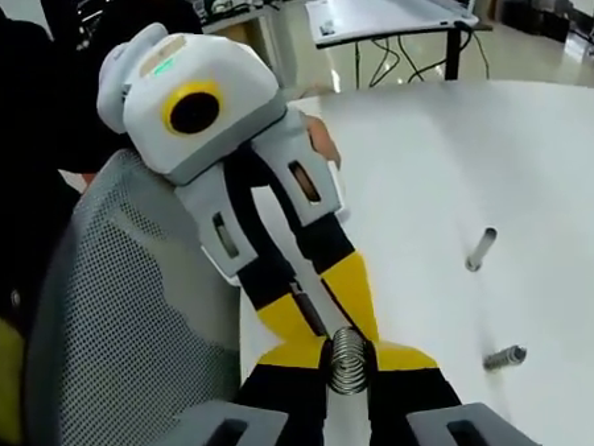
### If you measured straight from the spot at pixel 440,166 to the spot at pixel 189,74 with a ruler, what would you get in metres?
0.315

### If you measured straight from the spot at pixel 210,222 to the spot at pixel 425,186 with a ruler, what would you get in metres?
0.256

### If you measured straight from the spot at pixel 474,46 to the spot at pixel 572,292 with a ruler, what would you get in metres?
3.251

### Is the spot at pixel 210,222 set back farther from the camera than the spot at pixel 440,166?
no

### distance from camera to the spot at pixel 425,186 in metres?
0.303

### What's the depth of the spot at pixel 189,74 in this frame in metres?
0.093

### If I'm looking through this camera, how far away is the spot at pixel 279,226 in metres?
0.323

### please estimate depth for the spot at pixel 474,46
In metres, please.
2.152

